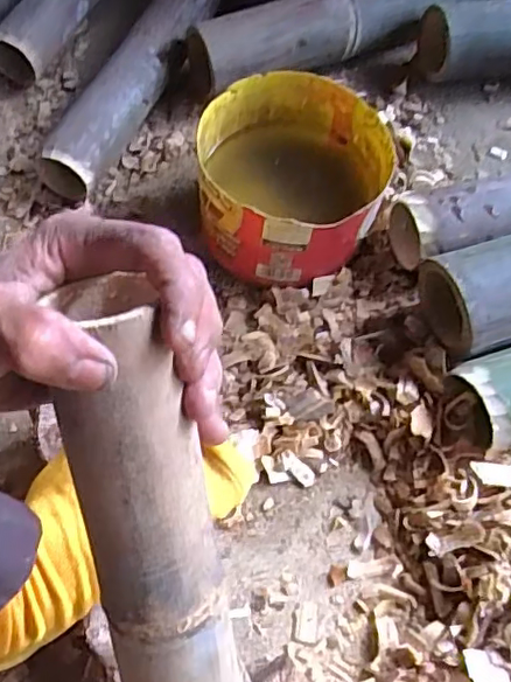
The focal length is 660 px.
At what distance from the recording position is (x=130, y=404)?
0.225 m

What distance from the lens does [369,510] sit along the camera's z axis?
0.483 meters

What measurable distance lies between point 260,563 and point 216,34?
455 millimetres

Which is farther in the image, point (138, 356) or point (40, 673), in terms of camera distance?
point (40, 673)

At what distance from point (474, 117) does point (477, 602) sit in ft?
1.439

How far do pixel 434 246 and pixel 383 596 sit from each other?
25.4 cm

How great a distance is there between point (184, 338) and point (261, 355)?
0.998 feet

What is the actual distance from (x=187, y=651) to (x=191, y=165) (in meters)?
0.469

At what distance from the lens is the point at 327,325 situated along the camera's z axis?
0.544 metres

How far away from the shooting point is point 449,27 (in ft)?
1.964

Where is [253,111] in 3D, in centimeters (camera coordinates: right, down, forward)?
(-0.2, -19.4, 55.8)

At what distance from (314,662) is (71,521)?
194 millimetres

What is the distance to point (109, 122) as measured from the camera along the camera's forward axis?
0.585m

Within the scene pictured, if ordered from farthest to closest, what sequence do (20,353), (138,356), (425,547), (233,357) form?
(233,357)
(425,547)
(138,356)
(20,353)

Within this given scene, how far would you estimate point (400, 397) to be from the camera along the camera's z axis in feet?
1.603

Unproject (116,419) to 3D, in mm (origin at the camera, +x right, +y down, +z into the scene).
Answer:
(-49, 27, 226)

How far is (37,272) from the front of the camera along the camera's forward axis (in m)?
0.237

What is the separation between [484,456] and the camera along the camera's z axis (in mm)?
469

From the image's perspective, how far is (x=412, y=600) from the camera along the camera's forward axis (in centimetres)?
45.5

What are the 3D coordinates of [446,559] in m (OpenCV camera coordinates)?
(0.124, 0.144, 0.451)

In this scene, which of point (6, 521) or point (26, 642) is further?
point (26, 642)

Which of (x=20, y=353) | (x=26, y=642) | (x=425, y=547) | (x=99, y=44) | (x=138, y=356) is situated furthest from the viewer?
(x=99, y=44)

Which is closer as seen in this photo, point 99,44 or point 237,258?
point 237,258
